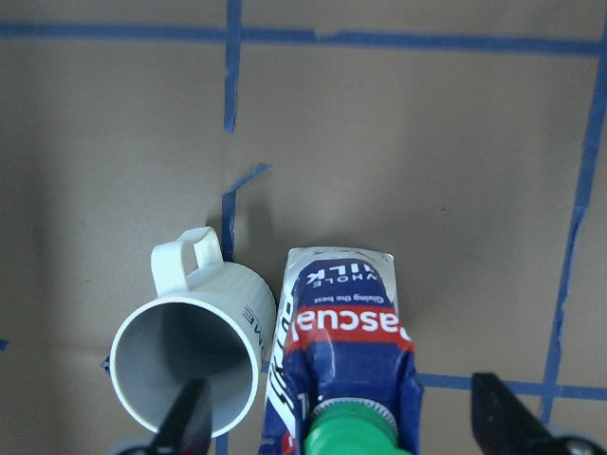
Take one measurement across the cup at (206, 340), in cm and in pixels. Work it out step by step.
Physical span ≈ 7.3 cm
Endpoints: (137, 310), (261, 364)
Apparent span = √((261 - 137)² + (364 - 310)²) = 135 px
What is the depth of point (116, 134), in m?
0.318
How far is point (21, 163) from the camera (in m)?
0.328
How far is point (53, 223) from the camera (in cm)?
33.4
